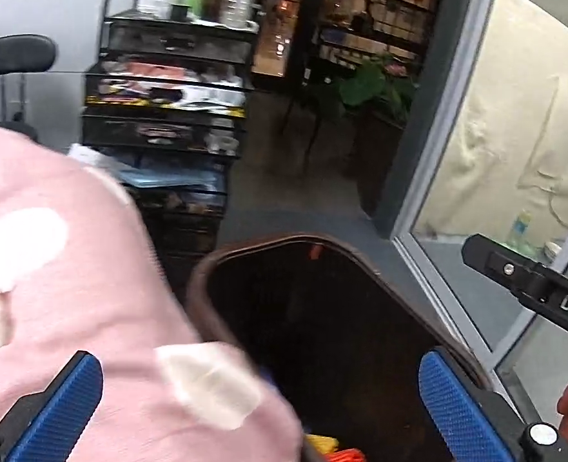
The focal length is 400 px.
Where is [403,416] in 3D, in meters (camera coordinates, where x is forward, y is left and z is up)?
(0.412, -0.142, -0.214)

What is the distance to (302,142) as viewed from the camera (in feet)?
9.583

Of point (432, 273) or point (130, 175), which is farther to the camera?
point (432, 273)

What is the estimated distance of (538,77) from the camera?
1.466m

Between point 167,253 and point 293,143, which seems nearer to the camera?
point 167,253

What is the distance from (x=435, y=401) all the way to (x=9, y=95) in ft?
4.791

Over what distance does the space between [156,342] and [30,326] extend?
7.9cm

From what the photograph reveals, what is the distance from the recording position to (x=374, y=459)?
44.9 centimetres

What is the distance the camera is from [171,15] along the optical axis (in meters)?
0.756

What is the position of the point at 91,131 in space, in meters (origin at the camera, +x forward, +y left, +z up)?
(0.697, 0.376, 0.199)

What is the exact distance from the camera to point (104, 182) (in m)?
0.401

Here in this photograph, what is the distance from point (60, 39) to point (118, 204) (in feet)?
3.605

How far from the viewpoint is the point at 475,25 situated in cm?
128.9

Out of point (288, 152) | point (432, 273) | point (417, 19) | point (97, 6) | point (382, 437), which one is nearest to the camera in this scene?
point (382, 437)

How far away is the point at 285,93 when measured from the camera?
13.587ft

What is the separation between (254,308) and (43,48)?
3.650 feet

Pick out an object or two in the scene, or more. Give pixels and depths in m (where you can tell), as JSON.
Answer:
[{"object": "bin", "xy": [325, 324], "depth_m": 0.494}, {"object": "black wire cart", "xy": [170, 91]}]

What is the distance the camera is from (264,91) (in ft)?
13.352
